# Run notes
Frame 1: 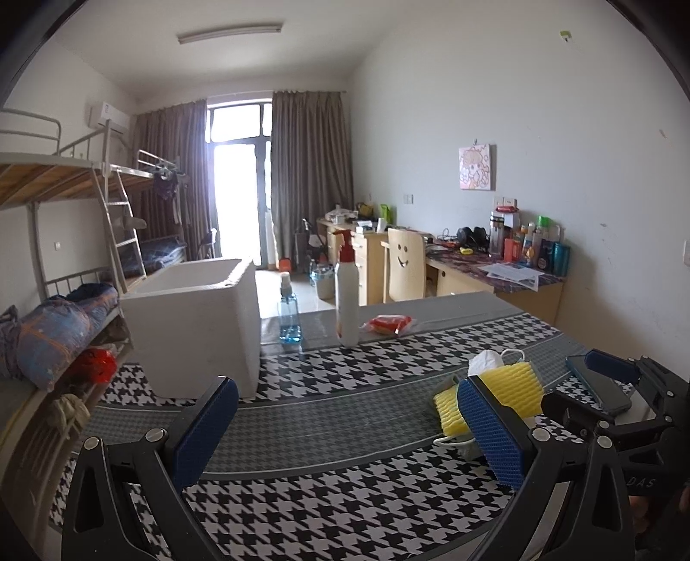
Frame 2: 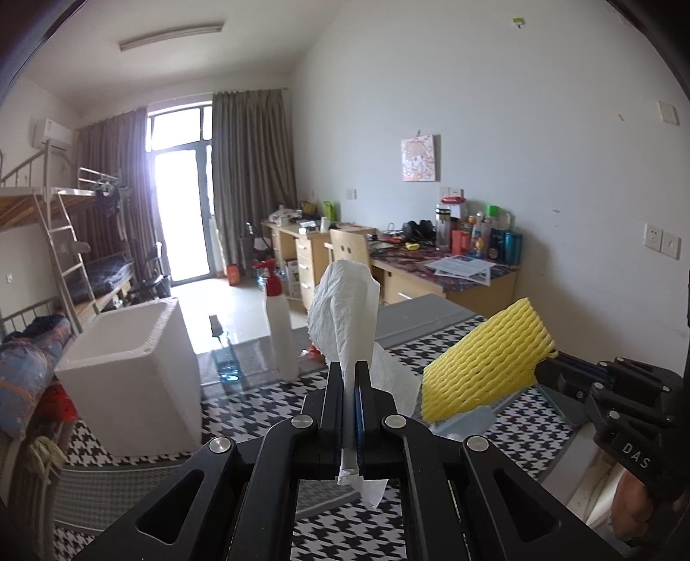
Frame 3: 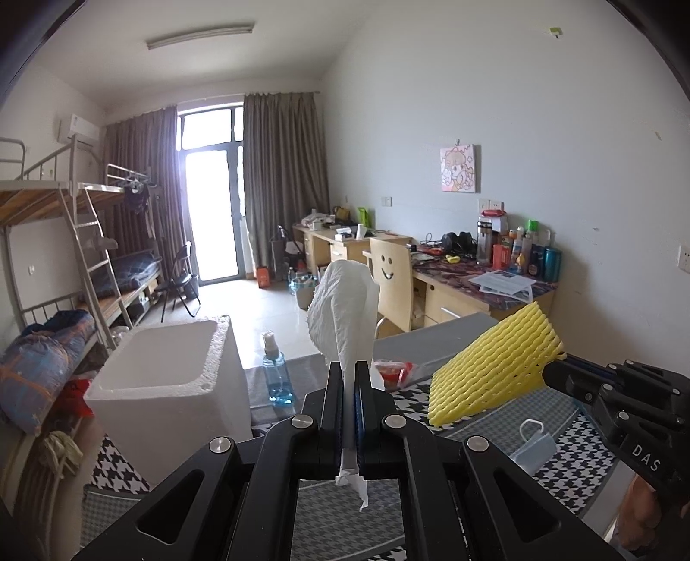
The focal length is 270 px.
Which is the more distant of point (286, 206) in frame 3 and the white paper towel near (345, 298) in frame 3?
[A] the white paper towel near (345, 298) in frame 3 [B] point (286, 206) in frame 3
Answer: B
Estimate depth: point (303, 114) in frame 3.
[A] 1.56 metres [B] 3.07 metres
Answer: B
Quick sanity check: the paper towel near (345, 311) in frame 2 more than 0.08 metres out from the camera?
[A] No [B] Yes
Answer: B
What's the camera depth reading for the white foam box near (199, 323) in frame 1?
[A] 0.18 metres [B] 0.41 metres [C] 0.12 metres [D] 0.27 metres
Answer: D
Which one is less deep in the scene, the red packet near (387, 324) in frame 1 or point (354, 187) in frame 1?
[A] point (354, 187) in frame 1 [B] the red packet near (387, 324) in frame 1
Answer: B
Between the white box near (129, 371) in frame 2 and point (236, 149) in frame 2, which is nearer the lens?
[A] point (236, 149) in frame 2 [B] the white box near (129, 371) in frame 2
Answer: B
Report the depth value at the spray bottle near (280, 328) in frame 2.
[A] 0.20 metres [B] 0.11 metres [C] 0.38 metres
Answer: C
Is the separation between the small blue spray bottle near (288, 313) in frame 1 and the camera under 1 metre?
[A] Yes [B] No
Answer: A
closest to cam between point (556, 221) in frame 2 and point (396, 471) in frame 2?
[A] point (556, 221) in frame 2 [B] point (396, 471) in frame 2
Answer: B
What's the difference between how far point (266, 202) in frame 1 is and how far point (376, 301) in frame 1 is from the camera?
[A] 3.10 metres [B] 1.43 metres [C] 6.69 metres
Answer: B
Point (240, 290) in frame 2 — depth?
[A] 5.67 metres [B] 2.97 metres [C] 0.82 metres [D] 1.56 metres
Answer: B
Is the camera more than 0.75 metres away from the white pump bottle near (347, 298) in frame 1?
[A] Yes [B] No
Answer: B
